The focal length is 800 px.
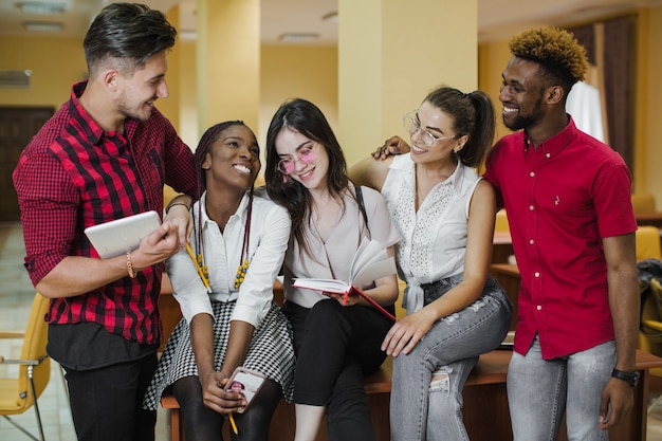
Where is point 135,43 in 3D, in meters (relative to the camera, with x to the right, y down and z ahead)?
(-0.56, -0.50, 2.29)

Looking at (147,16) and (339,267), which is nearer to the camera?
(147,16)

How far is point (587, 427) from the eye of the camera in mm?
2434

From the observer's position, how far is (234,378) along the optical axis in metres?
2.41

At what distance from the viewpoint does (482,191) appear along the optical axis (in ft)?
9.02

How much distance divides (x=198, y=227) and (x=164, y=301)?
1833 mm

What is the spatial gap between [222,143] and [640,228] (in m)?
3.69

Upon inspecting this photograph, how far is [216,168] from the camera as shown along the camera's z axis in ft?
9.05

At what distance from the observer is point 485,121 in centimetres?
286

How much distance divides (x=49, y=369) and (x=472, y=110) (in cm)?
229

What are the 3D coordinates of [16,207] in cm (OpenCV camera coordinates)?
(-623, -25, 1587)

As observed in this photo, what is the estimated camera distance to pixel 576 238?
2.46 meters

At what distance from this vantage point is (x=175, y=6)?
9922 mm

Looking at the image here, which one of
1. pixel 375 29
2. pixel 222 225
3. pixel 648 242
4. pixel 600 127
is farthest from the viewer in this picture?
pixel 600 127

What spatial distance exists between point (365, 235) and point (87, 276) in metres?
1.00

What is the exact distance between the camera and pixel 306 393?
8.13ft

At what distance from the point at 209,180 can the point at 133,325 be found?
2.05 feet

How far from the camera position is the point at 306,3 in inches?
444

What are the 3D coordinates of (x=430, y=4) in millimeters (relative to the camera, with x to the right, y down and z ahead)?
(439, -948, 3521)

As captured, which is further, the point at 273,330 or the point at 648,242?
the point at 648,242

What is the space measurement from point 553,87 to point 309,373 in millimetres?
1178

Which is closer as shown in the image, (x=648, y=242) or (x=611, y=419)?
(x=611, y=419)

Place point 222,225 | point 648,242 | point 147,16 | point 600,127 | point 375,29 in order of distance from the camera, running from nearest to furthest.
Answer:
1. point 147,16
2. point 222,225
3. point 375,29
4. point 648,242
5. point 600,127
